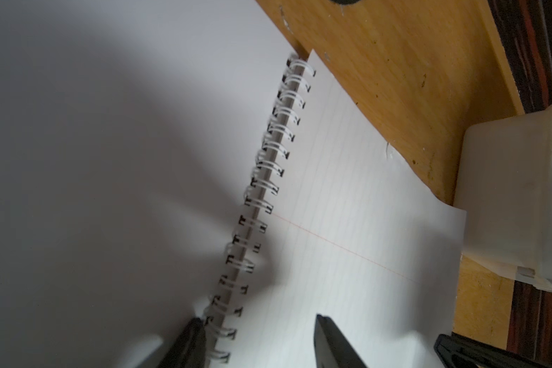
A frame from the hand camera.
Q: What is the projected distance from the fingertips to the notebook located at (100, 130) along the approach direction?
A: 13 mm
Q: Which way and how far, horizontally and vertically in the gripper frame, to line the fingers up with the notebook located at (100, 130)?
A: left: 48 mm; up: 71 mm
